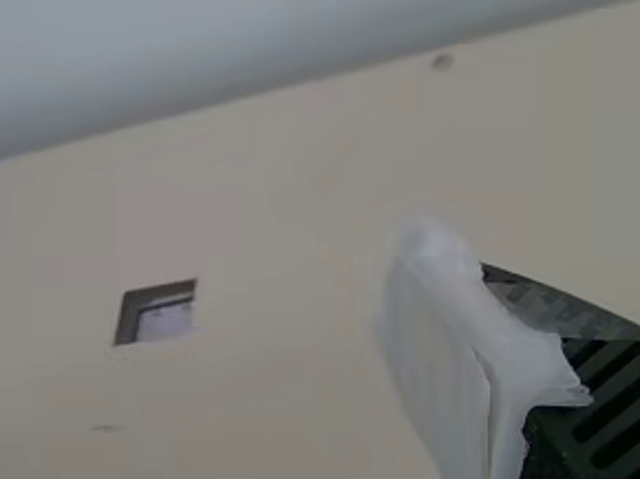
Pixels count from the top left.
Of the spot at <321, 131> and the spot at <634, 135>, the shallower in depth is the spot at <634, 135>.
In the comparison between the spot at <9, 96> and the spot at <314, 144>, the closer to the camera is the spot at <314, 144>.
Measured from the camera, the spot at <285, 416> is 0.54 m away.
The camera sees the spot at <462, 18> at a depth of 0.76 m.
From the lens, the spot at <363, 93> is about 0.72 m away.
